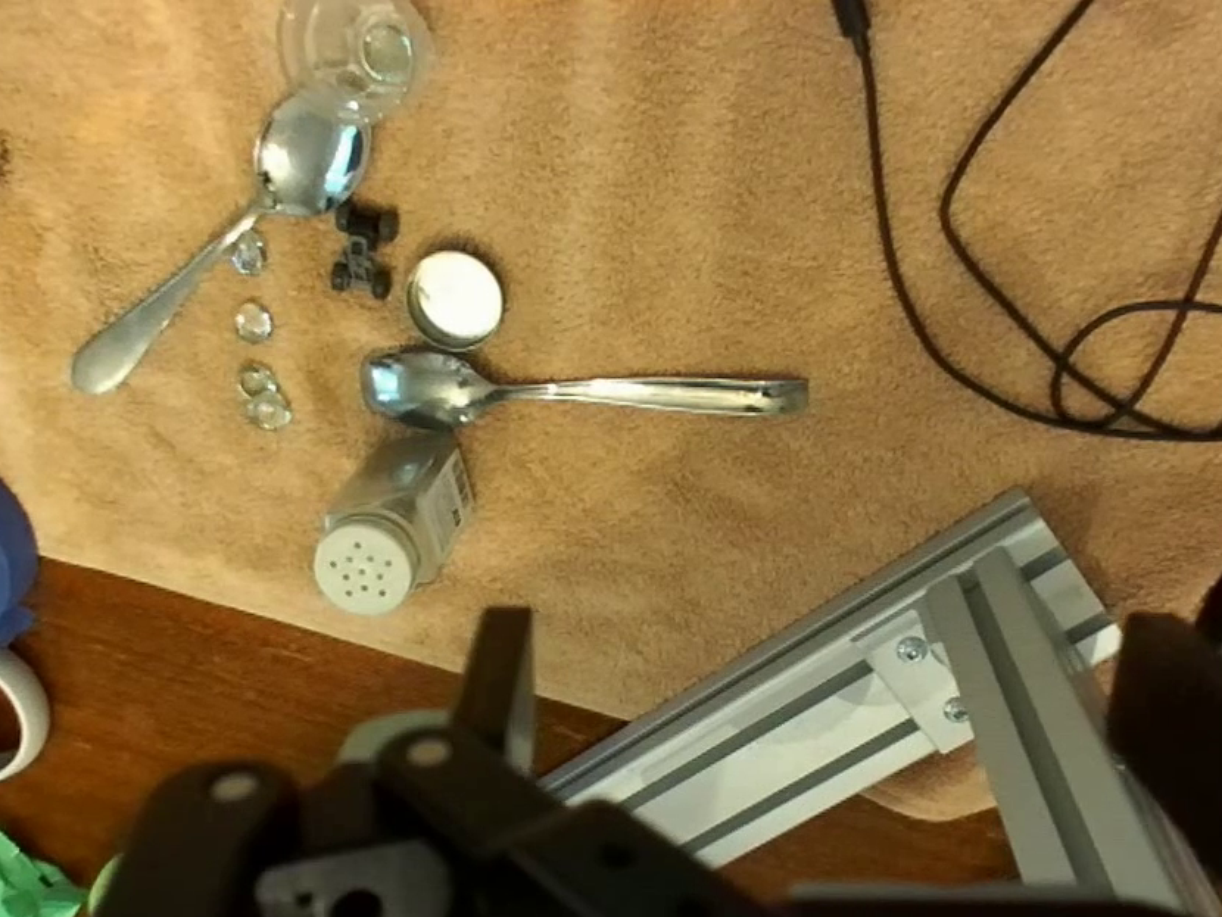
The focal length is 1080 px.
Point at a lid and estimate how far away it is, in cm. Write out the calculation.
Pixel: (457, 298)
Edges: (418, 263), (489, 335)
Span in pixels = √((489 − 418)² + (335 − 263)²) = 101 px
Actual span ≈ 4.4 cm
Depth = focal length × actual span / span in pixels = 1080 × 4.4 / 101 = 47.0 cm
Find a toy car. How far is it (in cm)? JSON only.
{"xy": [361, 249], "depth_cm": 46.5}
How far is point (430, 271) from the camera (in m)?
0.478
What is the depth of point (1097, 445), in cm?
48.9
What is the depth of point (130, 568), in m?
0.557
